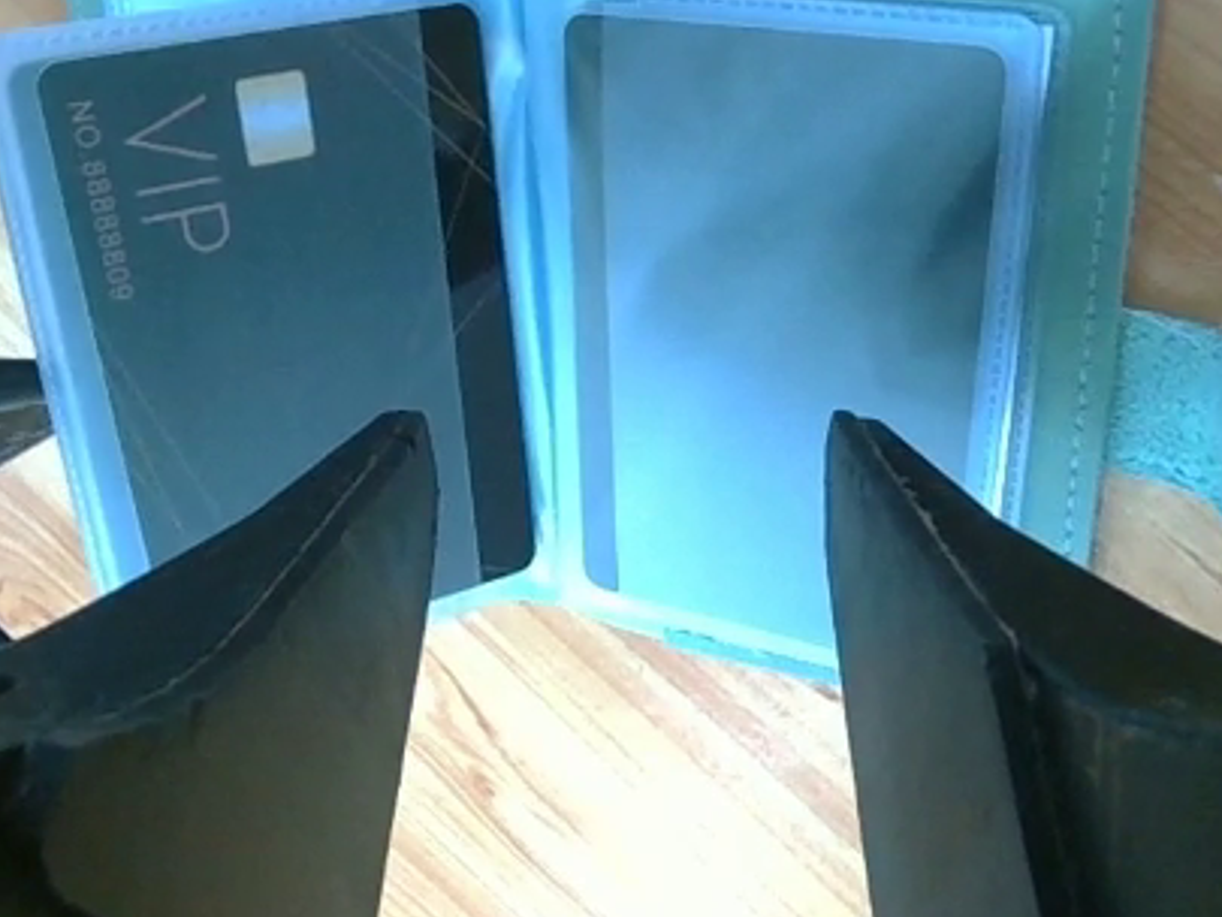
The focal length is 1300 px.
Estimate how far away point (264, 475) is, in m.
0.172
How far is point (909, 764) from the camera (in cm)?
9.9
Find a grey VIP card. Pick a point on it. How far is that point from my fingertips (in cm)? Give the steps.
Where the fingertips would meet: at (574, 449), depth ≈ 14.9 cm
Grey VIP card: at (270, 155), depth ≈ 16.0 cm
Ahead = object depth - fingertip depth = 16.0 - 14.9 = 1.1 cm
Right of the fingertips ≈ -3.8 cm
Down from the fingertips ≈ -3.5 cm
Total distance = sqrt(ahead^2 + right^2 + down^2) = sqrt(1.1^2 + (-3.8)^2 + (-3.5)^2) = 5.3 cm
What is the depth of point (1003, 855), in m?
0.075
